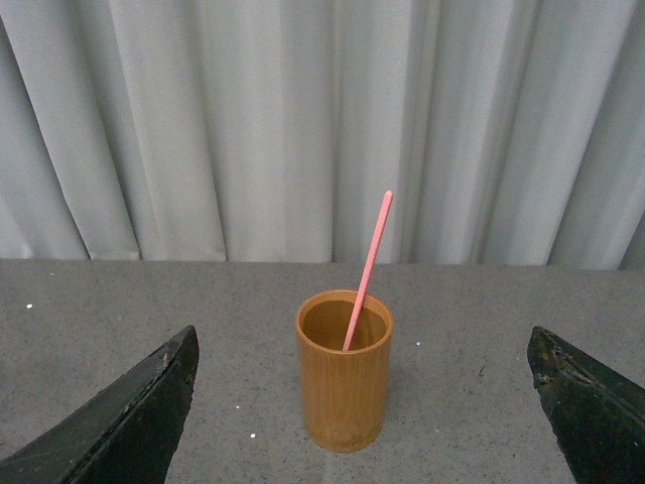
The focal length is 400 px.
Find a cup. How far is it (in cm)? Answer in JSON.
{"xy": [344, 383], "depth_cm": 32.3}
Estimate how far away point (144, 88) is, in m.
0.498
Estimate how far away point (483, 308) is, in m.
0.553
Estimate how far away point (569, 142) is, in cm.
56.3
